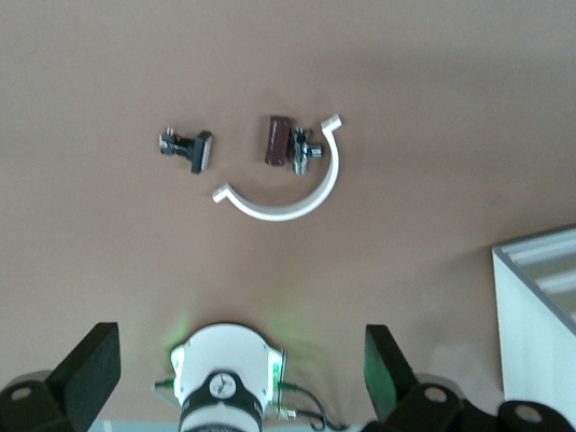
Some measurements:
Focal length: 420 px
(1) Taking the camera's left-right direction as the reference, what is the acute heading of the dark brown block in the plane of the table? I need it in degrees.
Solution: 82
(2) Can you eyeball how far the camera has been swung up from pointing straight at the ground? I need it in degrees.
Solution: 29
